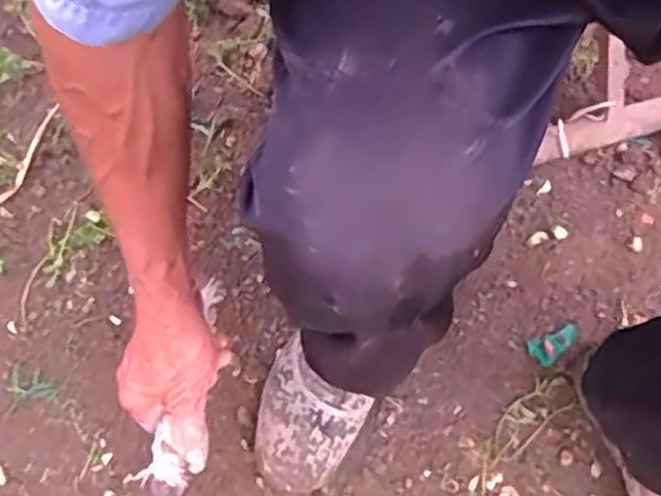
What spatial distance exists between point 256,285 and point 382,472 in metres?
0.227

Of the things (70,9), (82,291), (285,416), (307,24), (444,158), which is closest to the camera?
(444,158)

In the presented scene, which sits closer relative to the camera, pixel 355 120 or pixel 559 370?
pixel 355 120

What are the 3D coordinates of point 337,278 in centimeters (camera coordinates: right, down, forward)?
(0.3, 1.2, 28.1)

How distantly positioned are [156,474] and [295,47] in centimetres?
39.2

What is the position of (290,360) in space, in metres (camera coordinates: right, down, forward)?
(-0.038, 0.107, 0.688)

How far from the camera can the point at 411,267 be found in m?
0.277

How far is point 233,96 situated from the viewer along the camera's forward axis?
835mm

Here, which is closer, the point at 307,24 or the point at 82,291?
the point at 307,24

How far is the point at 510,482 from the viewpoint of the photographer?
667mm

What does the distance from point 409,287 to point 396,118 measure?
6.6 centimetres

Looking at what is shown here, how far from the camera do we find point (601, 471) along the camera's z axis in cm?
66.5

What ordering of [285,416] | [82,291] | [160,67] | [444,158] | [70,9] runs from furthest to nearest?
[82,291], [285,416], [160,67], [70,9], [444,158]

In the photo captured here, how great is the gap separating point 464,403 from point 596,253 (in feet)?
0.713

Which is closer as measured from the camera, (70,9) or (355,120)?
(355,120)

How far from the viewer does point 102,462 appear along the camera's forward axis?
0.689m

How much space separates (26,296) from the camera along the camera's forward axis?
2.511 ft

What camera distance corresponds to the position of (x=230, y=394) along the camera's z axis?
71.1 cm

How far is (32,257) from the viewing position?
0.787 m

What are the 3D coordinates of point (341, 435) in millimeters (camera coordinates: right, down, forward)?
(10, 171, 663)

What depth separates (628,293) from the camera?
0.736 meters

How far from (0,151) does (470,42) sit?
0.686 metres

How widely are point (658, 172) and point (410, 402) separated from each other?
37.0 centimetres
